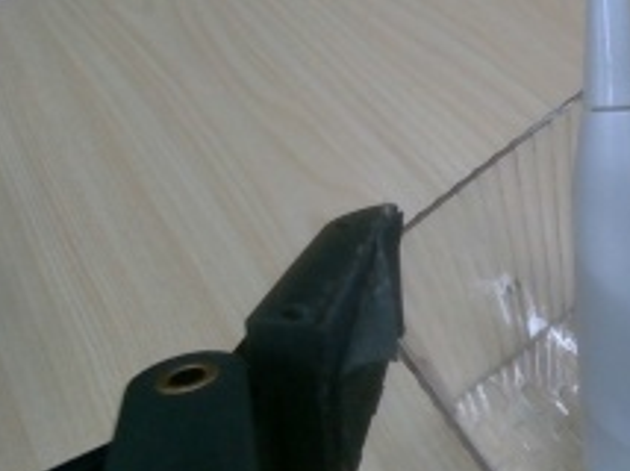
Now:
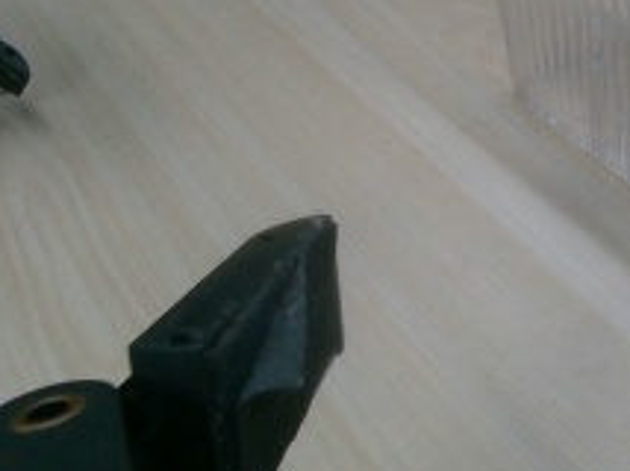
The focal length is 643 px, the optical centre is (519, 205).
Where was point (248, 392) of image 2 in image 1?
on the gripper
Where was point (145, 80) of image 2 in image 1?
[47, 347]
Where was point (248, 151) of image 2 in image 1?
hidden
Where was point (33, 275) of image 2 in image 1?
out of view
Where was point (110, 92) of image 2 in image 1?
[7, 362]
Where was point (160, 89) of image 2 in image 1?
[61, 362]
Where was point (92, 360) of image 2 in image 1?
out of view
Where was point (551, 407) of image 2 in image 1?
out of view
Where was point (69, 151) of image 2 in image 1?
out of view
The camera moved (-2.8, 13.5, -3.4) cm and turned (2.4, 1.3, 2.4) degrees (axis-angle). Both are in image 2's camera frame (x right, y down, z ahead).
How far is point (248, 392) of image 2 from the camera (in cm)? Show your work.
In image 1: it moves with the camera, so can't triangulate
Depth by eye ~ 7.0 cm
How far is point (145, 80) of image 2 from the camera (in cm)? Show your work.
In image 1: (47, 347)
Lens distortion: small
With the camera's turn undone = (47, 347) rotated by (-2.4, -1.3, -2.4) degrees = (26, 399)
Shift in y = 399 - 80 = 319 px
Pixels from centre = 399 - 205 = 194 px
Depth = (focal length * move down - pixels from centre * move ahead) / shift = (643 * 13.5 - 194 * (-3.4)) / 319 = (8680.5 - (-659.6)) / 319 = 9340.1 / 319 = 29.3 cm
